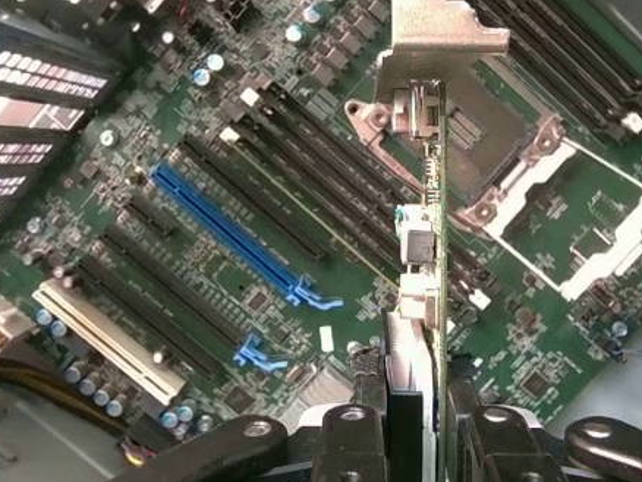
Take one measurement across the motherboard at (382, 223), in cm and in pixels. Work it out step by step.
Real span ~ 29.4 cm
Edge pixels: (142, 22), (580, 389)
Apparent span = sqrt((580 - 142)**2 + (389 - 22)**2) = 571 px
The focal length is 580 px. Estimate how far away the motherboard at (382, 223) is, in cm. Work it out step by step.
Distance = focal length * real span / apparent span = 580 * 29.4 / 571 = 29.9 cm
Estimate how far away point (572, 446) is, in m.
0.101
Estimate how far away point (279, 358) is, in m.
0.300
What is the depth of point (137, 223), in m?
0.292
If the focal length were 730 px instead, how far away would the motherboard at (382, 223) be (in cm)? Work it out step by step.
Distance = focal length * real span / apparent span = 730 * 29.4 / 571 = 37.6 cm
